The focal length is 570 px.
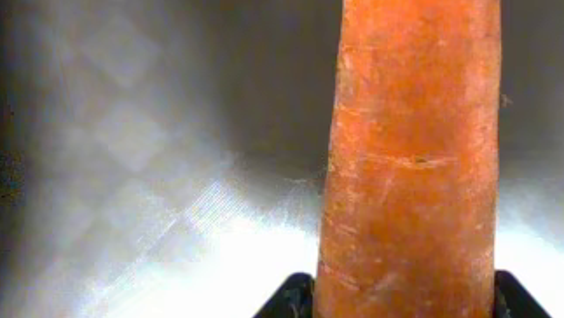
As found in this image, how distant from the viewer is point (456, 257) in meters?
0.076

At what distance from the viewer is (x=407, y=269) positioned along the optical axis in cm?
7.6

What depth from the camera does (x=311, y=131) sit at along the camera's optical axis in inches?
4.53

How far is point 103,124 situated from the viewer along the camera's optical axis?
12.5 cm

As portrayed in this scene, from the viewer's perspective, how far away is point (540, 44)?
0.100 m

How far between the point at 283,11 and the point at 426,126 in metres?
0.045

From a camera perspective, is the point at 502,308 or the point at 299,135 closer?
the point at 502,308

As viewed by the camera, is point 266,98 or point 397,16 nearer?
point 397,16

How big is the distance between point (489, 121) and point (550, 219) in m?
0.043

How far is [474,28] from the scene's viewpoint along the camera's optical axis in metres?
0.077

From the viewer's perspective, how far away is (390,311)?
76mm

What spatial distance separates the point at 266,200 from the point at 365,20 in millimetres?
52

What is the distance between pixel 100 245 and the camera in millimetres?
133

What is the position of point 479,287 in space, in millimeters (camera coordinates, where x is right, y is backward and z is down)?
(27, -77, 18)

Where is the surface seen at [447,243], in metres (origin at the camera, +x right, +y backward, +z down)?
(0.023, -0.076, 0.012)

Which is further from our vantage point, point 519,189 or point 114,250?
point 114,250
